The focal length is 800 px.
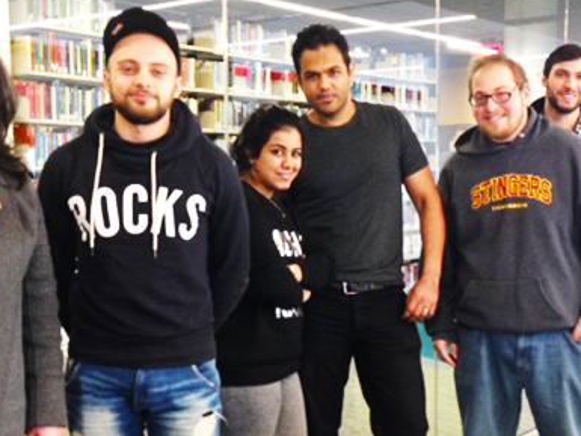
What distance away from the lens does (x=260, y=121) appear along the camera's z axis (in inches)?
88.2

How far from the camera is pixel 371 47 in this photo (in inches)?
149

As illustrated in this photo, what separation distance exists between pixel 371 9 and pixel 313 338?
2.00m

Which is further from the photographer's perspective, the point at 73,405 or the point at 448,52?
the point at 448,52

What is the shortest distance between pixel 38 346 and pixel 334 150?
1175 millimetres

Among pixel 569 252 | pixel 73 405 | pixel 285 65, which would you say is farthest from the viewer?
pixel 285 65

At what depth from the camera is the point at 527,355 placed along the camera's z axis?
2.36 m

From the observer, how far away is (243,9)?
3505 millimetres

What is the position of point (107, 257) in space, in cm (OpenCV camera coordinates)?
(-41, 9, 179)

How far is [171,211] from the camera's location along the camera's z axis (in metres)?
1.82

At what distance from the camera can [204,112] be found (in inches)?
143

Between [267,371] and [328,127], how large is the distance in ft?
2.75

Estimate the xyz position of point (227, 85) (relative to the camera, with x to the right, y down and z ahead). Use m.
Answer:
(-0.29, -0.60, 3.62)

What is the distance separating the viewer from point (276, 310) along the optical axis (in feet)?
7.06

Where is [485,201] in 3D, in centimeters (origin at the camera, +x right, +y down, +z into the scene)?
(58, -5, 242)

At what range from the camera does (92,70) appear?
3579 mm

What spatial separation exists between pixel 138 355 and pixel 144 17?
30.3 inches

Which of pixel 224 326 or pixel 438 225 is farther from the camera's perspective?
pixel 438 225

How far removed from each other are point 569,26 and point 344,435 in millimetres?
2908

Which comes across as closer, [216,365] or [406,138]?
[216,365]

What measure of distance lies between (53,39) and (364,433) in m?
2.25

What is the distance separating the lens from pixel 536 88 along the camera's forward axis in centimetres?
427

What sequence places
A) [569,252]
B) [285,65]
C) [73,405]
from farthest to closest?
[285,65]
[569,252]
[73,405]
